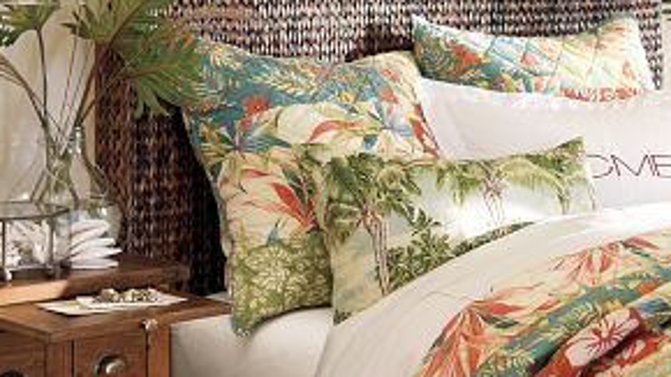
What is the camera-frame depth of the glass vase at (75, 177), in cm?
298.4
